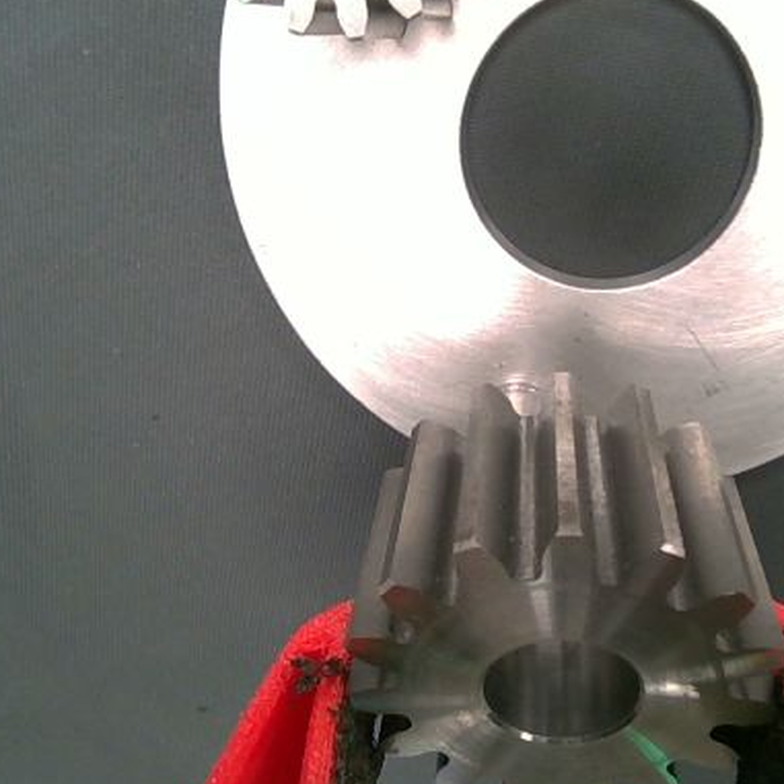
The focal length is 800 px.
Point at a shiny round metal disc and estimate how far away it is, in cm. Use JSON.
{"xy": [768, 336], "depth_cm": 14.7}
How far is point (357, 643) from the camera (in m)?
0.076
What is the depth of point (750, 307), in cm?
14.5
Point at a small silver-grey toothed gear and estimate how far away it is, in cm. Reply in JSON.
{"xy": [562, 620], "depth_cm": 7.5}
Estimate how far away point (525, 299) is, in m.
0.150
